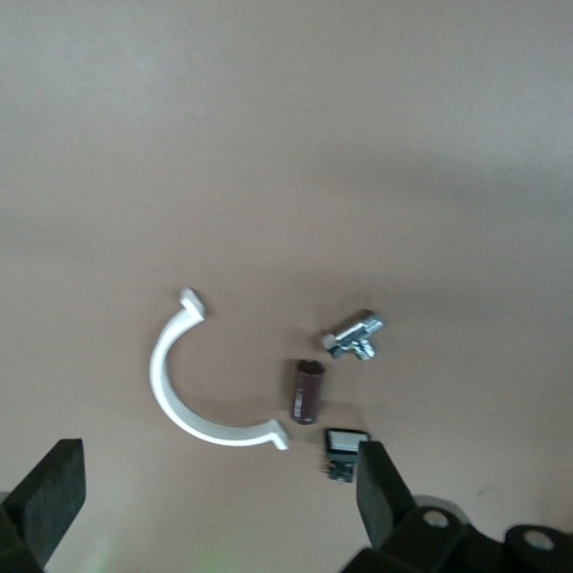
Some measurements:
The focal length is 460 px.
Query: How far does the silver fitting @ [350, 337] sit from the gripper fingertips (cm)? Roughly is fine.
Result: 31
